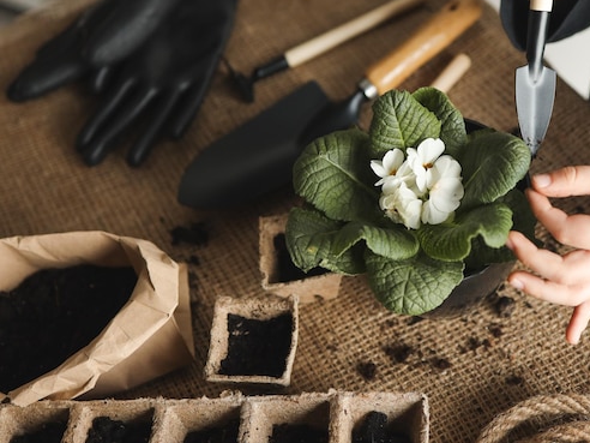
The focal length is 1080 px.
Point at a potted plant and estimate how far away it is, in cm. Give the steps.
Pixel: (410, 201)
Edges: (288, 225), (523, 177)
Size in pixels = √((523 - 288)² + (225 - 177)²) = 240 px
Real size ≈ 15.4 cm
Depth = focal length · real size / size in pixels = 1080 · 15.4 / 240 = 69.3 cm
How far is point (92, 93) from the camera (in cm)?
92.1
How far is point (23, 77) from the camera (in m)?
0.913
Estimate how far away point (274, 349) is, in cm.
73.7
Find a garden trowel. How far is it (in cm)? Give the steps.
Pixel: (309, 120)
Edges: (182, 204), (480, 5)
Size in pixels = √((480 - 182)² + (204 - 5)²) = 358 px
Real size ≈ 28.6 cm
Depth = focal length · real size / size in pixels = 1080 · 28.6 / 358 = 86.3 cm
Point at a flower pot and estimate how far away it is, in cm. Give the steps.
Pixel: (253, 341)
Edges: (208, 379), (297, 301)
Size in pixels = √((297 - 208)² + (379 - 301)²) = 118 px
Real size ≈ 8.2 cm
Depth = focal length · real size / size in pixels = 1080 · 8.2 / 118 = 75.1 cm
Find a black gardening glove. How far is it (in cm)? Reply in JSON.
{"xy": [120, 22], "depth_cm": 91.1}
